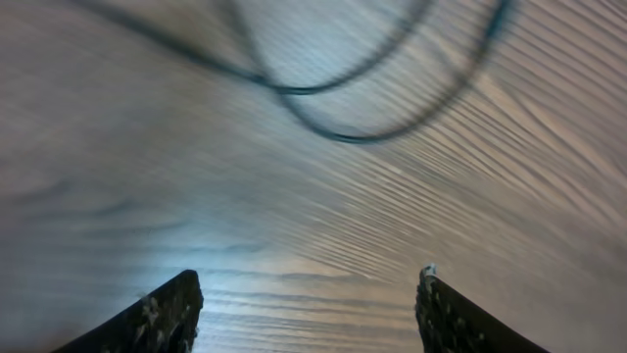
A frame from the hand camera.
Prompt: depth of point column 300, row 16
Response: Looks like 0.171 metres.

Prompt: how far away is point column 530, row 171 from the camera in this shot
Response: 0.240 metres, roughly.

Prompt: camera to point column 27, row 250 distance pls
Response: 0.171 metres from the camera.

Prompt: Compute the norm of the vector from point column 157, row 126 to point column 64, row 317.
Response: ~0.128 metres

Prompt: Quick check: how far is point column 27, row 250 from point column 199, row 234?
Response: They're about 0.089 metres apart.

Prompt: distance from camera to point column 79, row 249?
Response: Around 0.177 metres.

Prompt: How far apart, point to point, are point column 79, row 249 and point column 530, row 171?
Response: Roughly 0.306 metres in a straight line.

